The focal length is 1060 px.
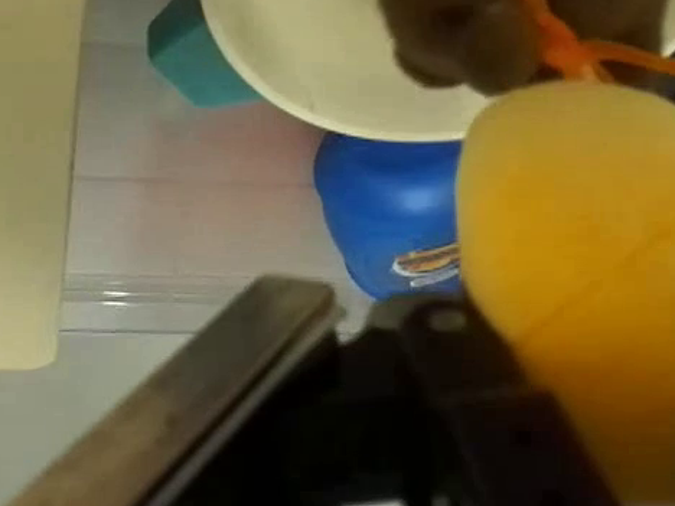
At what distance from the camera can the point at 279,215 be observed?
421 mm

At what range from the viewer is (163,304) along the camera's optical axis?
18.91 inches

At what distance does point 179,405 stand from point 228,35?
0.138m

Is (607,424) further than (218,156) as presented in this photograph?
No

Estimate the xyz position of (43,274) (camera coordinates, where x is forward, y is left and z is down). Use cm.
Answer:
(21.6, 5.8, 0.4)

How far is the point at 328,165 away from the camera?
1.104 feet

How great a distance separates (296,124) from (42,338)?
0.502 ft

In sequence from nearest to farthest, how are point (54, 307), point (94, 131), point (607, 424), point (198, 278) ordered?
point (607, 424)
point (54, 307)
point (94, 131)
point (198, 278)

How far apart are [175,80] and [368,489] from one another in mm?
153

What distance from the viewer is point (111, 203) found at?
0.407 meters

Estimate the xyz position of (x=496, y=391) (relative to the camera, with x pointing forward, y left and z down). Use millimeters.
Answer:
(106, -16, 14)

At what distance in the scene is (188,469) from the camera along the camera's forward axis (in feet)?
0.330

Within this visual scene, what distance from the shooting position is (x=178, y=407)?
4.35 inches

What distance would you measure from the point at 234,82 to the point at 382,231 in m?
0.100

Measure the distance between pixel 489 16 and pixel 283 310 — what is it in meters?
0.082

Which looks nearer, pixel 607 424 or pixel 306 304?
pixel 607 424

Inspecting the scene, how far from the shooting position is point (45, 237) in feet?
0.669

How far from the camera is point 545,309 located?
12.6cm

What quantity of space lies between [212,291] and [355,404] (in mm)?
366

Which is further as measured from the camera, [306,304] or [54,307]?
[54,307]

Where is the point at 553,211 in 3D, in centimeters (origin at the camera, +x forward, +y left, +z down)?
(13.4, -2.8, -0.5)

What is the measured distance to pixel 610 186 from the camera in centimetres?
13.5

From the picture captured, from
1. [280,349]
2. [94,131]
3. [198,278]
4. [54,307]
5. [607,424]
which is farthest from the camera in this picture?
[198,278]
